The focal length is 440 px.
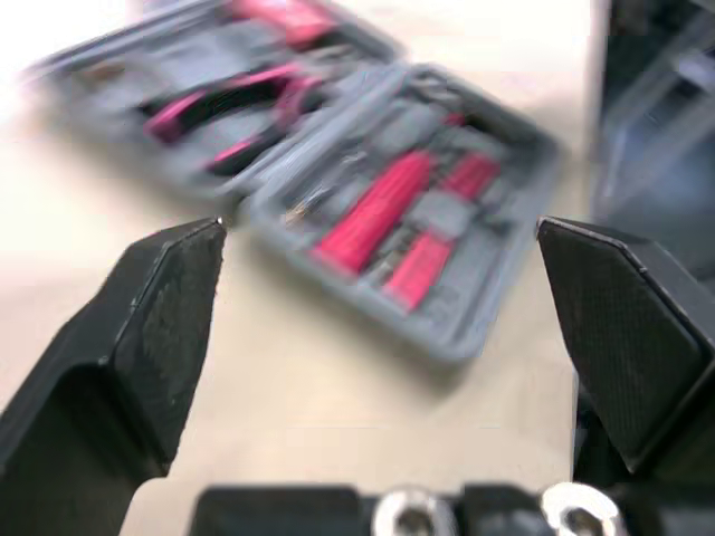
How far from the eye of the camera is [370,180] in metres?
0.256

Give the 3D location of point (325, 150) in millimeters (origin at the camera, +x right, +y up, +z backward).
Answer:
(-20, 70, -264)

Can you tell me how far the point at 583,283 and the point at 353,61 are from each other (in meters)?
0.294

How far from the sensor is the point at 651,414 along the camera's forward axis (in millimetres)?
63

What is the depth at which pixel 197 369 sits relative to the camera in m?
0.079

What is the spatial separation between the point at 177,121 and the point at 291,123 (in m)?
0.067

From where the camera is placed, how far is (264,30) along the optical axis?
0.319 metres

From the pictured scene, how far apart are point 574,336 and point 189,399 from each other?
0.071 metres

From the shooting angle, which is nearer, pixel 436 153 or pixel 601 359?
pixel 601 359

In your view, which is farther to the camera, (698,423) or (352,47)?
(352,47)

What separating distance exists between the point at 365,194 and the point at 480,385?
11.8cm

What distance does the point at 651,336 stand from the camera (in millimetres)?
62

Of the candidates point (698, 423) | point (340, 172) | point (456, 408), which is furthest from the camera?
point (340, 172)

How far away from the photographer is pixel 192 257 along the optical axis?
0.079 meters

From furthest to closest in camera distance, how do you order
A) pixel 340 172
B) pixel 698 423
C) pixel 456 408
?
pixel 340 172, pixel 456 408, pixel 698 423

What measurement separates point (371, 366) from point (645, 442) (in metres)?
0.129

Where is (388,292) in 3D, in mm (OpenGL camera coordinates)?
(14, -12, -209)

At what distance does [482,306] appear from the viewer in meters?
0.217

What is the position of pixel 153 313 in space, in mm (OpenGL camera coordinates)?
(-29, -7, -63)

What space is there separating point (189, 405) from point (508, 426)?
0.150 metres

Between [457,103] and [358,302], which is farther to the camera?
[457,103]

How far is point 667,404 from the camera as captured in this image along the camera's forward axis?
6.0 centimetres

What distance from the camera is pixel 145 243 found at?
73 mm
